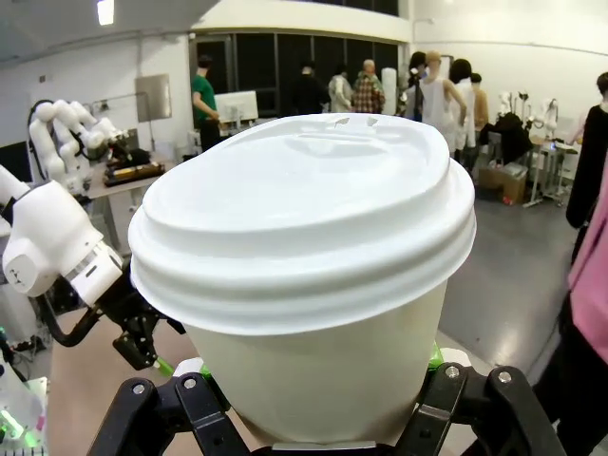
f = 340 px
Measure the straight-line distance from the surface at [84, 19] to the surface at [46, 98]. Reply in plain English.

A straight line from the surface at [84, 19] to the surface at [46, 98] would be 1.75 meters long.

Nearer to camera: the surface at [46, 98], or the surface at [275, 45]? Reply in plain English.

Between the surface at [46, 98] and the surface at [275, 45], the one that comes first in depth is the surface at [46, 98].

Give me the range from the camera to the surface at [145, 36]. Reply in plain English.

From the viewpoint of this photo, the surface at [145, 36] is 4.78 meters away.

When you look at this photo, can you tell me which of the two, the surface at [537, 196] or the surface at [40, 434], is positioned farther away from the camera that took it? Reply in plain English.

Between the surface at [537, 196] and the surface at [40, 434], the object deeper in the scene is the surface at [537, 196].

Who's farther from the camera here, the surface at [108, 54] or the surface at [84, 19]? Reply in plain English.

Of the surface at [108, 54] and the surface at [84, 19], the one sitting further away is the surface at [108, 54].

